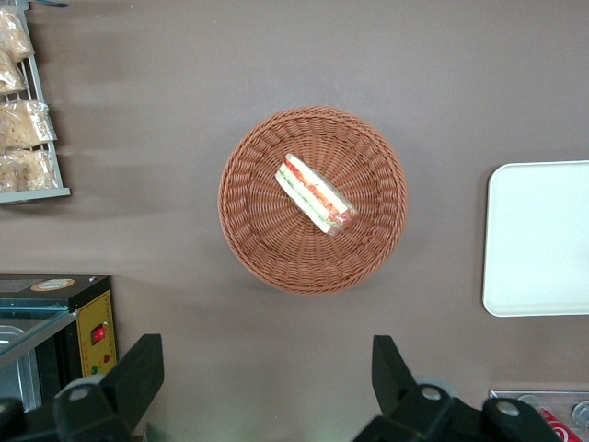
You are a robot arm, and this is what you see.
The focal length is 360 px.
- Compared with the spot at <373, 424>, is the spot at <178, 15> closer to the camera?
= No
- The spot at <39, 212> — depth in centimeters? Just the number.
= 62.9
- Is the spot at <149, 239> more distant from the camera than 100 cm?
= No
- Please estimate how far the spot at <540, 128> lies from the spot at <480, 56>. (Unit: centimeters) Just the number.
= 15.2
